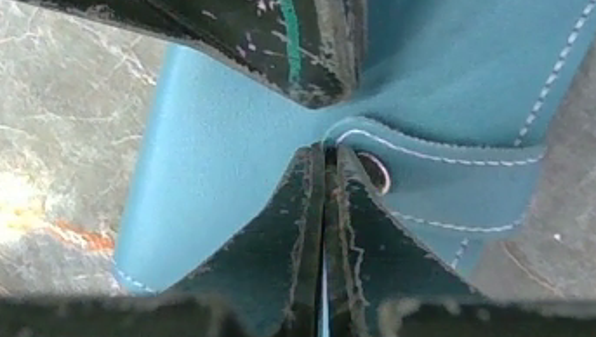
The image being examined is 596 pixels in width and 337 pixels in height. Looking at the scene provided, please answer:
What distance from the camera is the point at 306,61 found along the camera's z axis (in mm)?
125

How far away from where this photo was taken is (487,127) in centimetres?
14.4

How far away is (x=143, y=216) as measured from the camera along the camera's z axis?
16.8 centimetres

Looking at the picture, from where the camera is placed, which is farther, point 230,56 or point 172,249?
point 172,249

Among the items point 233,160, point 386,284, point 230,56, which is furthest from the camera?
point 233,160

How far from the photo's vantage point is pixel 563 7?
0.132 m

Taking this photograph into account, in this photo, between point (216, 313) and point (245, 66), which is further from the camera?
point (245, 66)

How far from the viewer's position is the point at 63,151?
0.185 meters

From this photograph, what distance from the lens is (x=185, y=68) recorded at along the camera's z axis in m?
0.152

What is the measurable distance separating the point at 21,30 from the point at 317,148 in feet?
0.257

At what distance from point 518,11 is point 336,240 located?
63 mm

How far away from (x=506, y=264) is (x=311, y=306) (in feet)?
0.358

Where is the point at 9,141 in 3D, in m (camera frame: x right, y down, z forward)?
(-0.070, -0.007, 0.186)

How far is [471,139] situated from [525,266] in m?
0.045

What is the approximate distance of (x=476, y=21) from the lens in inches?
5.37

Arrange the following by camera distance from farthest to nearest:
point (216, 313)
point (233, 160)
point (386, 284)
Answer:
point (233, 160)
point (386, 284)
point (216, 313)

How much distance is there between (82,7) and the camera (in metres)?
0.113

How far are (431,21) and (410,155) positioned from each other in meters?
0.026

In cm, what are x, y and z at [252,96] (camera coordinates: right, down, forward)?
(-0.9, -1.5, 15.1)

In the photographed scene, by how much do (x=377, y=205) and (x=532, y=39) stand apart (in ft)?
0.164

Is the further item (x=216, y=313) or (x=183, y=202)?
(x=183, y=202)

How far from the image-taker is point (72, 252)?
0.645ft

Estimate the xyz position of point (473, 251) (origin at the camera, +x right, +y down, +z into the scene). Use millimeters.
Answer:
(36, 17, 157)
